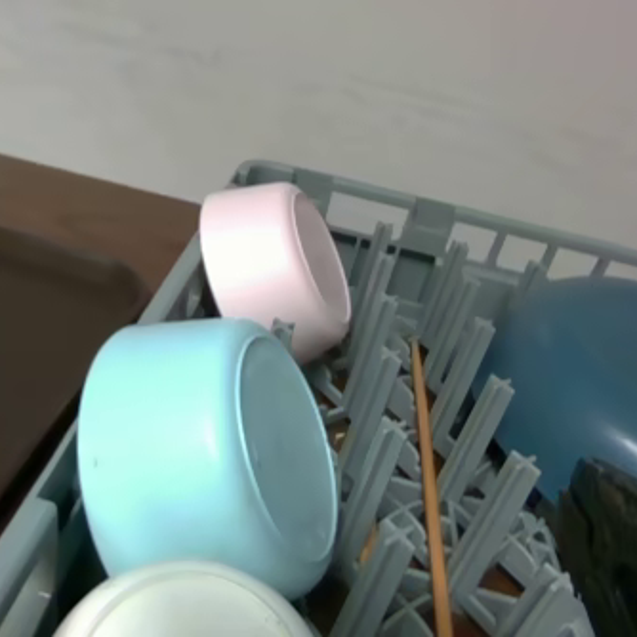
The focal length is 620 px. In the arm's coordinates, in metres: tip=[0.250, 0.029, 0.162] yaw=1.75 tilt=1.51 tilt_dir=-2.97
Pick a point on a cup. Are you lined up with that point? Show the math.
Cup: at (184, 605)
Spot straight below the gripper: below the picture
Offset right in the picture ≈ -0.004 m
Offset up in the picture ≈ 0.020 m
Picture right, in the arm's axes = (cos(yaw), sin(yaw)) = (cos(1.75), sin(1.75)) = (-0.178, 0.984)
Picture up, in the arm's axes = (-sin(yaw), cos(yaw)) = (-0.984, -0.178)
Move = offset right × picture right + offset up × picture up = -0.004 × (-0.178, 0.984) + 0.020 × (-0.984, -0.178) = (-0.019, -0.007) m
Target = tip + move = (0.250, 0.029) + (-0.019, -0.007) = (0.231, 0.022) m
Length of the move = √((-0.019)² + (-0.007)²) = 0.02025 m
Lined up (within 0.02 m)? 0.02025 ≥ 0.02, so no
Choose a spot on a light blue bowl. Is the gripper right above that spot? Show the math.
Light blue bowl: at (203, 447)
Spot straight below the gripper: below the picture
Offset right in the picture ≈ -0.004 m
Offset up in the picture ≈ 0.072 m
Picture right, in the arm's axes = (cos(yaw), sin(yaw)) = (cos(1.75), sin(1.75)) = (-0.178, 0.984)
Picture up, in the arm's axes = (-sin(yaw), cos(yaw)) = (-0.984, -0.178)
Move = offset right × picture right + offset up × picture up = -0.004 × (-0.178, 0.984) + 0.072 × (-0.984, -0.178) = (-0.070, -0.017) m
Target = tip + move = (0.250, 0.029) + (-0.070, -0.017) = (0.180, 0.012) m
Length of the move = √((-0.070)² + (-0.017)²) = 0.072 m
Lined up (within 0.02 m)? 0.072 ≥ 0.02, so no
